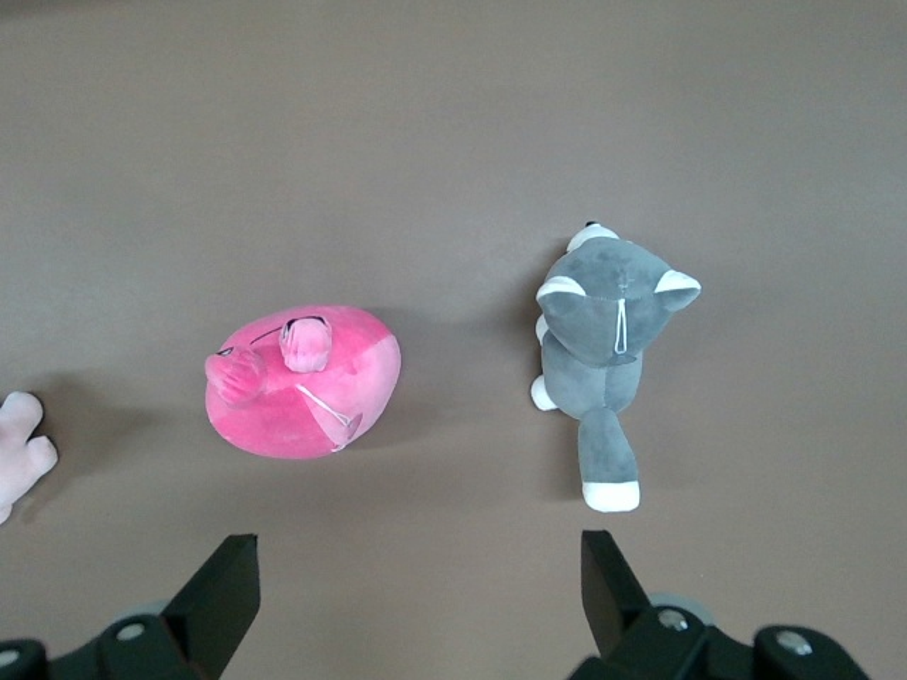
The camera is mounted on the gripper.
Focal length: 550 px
the toy seen at column 303, row 378 left-right relation to gripper	Left
the toy seen at column 303, row 378 ahead of fingertips along the approach axis	30.2 cm
